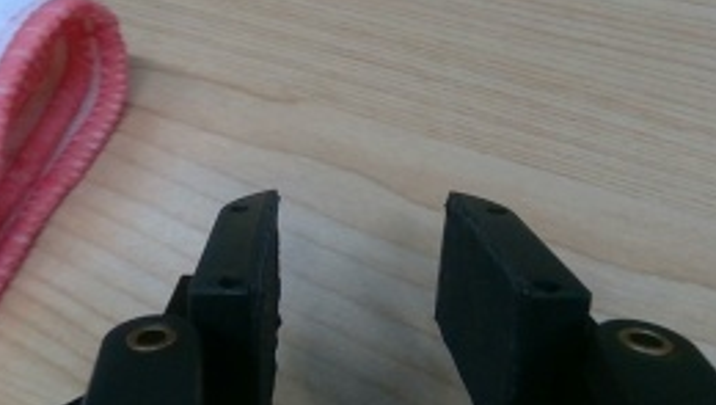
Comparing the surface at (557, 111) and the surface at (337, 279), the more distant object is the surface at (557, 111).
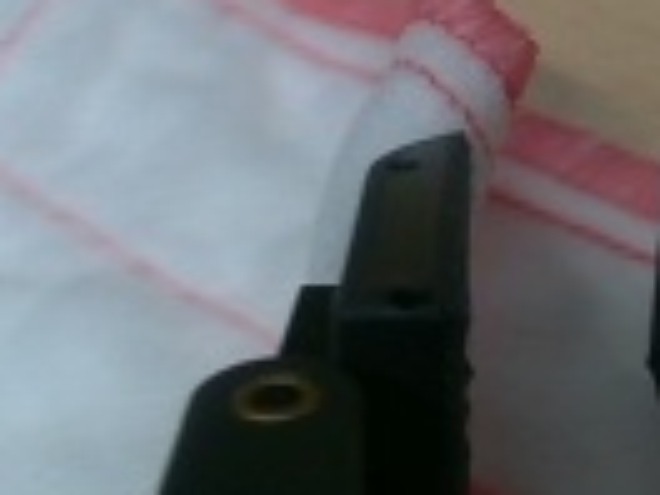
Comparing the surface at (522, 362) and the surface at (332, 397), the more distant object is the surface at (522, 362).
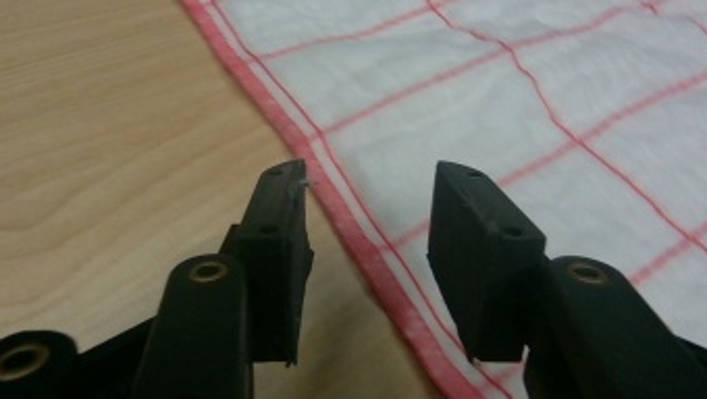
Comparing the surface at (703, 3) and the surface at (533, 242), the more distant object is the surface at (703, 3).
